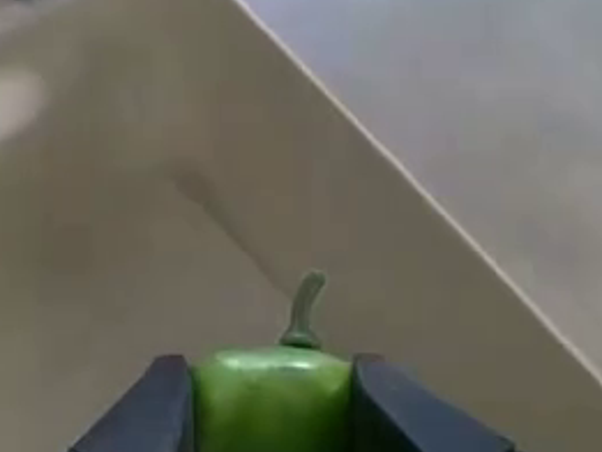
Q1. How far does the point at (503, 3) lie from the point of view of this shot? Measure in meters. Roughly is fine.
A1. Maybe 1.43 meters.

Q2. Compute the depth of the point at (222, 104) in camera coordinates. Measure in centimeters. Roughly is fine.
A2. About 18 centimeters from the camera.

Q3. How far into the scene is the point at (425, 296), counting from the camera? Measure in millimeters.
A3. 159 millimeters or so.

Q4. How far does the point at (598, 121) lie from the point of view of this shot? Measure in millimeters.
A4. The point at (598, 121) sits about 1348 millimeters away.

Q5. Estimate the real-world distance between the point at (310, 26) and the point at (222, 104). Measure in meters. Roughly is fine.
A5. I'd say 1.19 meters.

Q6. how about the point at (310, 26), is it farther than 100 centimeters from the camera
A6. yes

